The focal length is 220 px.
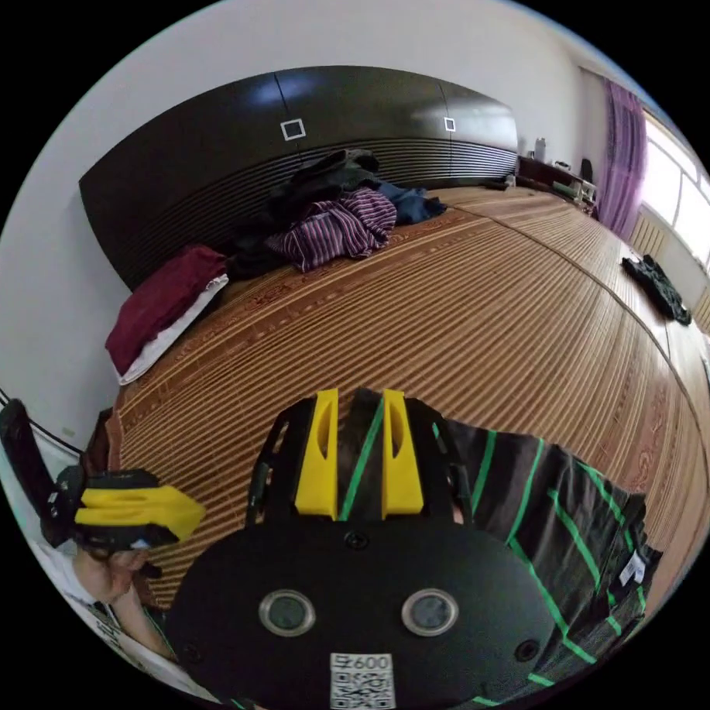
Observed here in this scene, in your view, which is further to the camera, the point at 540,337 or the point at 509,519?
the point at 540,337

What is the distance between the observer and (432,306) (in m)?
0.310

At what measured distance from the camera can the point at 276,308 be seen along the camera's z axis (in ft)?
1.178

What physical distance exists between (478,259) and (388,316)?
0.807 feet

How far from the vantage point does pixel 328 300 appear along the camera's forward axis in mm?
349

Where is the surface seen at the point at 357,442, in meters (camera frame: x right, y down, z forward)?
(0.003, 0.089, 0.213)

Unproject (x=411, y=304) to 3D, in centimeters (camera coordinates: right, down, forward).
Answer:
(8.5, -7.6, 31.8)

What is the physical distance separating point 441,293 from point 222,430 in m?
0.373

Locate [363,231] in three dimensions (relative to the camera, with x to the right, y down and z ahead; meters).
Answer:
(0.018, -0.260, 0.419)

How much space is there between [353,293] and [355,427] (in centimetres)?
21.7

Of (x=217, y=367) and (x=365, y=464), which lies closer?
(x=365, y=464)

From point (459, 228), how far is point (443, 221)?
0.060 m

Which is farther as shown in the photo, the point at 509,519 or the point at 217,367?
the point at 217,367

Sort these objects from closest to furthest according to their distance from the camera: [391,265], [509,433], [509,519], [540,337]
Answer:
[509,519] < [509,433] < [540,337] < [391,265]

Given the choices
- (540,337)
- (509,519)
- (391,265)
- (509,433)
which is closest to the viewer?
(509,519)

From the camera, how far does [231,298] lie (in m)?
0.411

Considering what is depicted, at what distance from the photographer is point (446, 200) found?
0.634 m

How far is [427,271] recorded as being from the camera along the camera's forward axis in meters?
0.363

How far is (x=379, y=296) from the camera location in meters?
0.338

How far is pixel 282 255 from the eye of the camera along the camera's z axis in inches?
17.89

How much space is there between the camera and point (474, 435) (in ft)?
0.647

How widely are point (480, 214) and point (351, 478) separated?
2.415 ft

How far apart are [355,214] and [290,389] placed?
1.299ft
